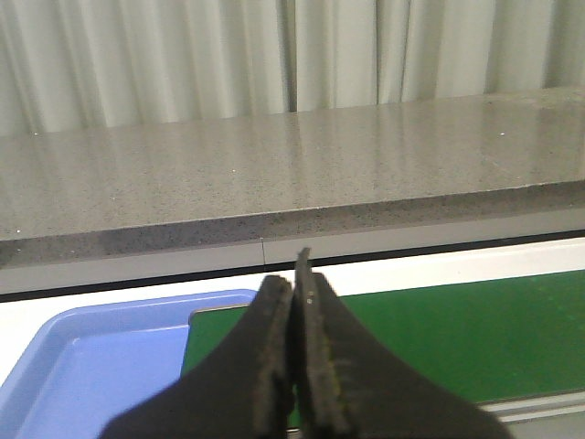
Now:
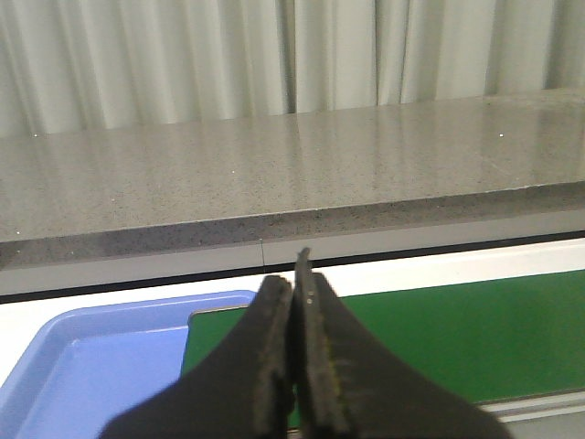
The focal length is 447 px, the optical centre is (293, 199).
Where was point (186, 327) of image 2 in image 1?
[186, 326]
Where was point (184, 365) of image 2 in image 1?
[184, 365]
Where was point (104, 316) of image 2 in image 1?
[104, 315]
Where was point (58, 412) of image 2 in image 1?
[58, 411]
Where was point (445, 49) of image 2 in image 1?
[446, 48]
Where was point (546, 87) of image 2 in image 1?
[546, 86]
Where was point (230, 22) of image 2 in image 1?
[231, 20]
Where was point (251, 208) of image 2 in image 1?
[252, 206]
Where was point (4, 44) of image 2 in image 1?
[4, 42]
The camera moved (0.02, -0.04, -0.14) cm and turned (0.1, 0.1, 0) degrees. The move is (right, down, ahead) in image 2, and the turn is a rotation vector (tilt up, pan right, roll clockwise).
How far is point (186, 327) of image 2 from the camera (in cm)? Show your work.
In image 1: (186, 326)
Lens distortion: small
With the camera's turn undone = (186, 326) rotated by (-0.1, -0.1, 0) degrees = (185, 327)
Shift in x = 185 - 186 = -1 px, too small to triangulate
Estimated depth ≈ 55.0 cm
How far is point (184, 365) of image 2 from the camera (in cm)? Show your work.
In image 1: (184, 365)
Lens distortion: small
With the camera's turn undone = (184, 365) rotated by (-0.1, -0.1, 0) degrees = (183, 366)
Shift in x = 183 - 184 = -1 px, too small to triangulate
Estimated depth ≈ 40.9 cm
